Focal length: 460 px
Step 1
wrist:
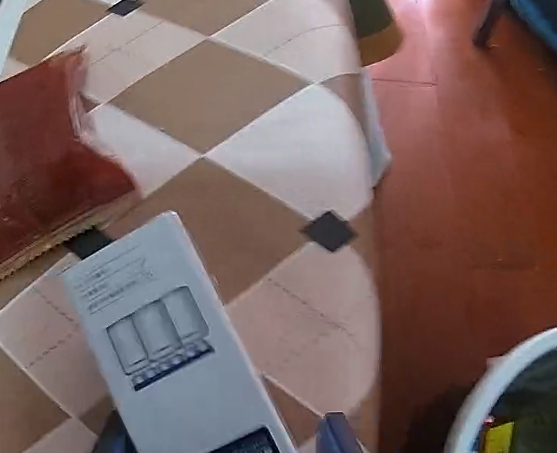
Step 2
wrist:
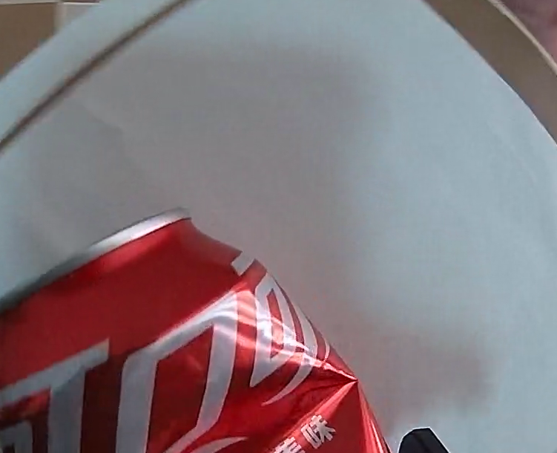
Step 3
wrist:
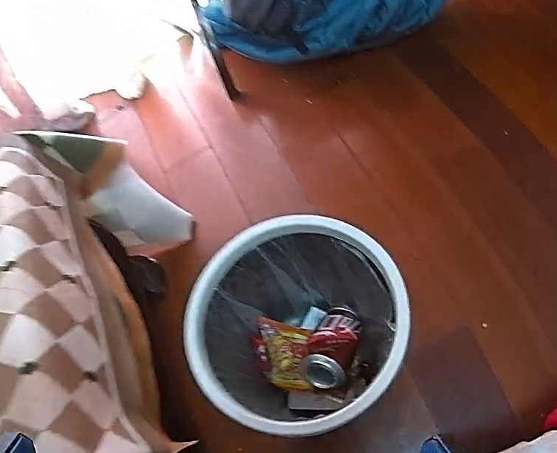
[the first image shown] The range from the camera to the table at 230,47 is 0.18 m.
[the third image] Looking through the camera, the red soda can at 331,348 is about 0.60 m away.
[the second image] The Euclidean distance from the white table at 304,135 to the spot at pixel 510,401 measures 0.12 m.
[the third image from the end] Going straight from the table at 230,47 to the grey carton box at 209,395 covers 0.14 m.
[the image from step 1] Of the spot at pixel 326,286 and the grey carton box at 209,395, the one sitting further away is the spot at pixel 326,286.
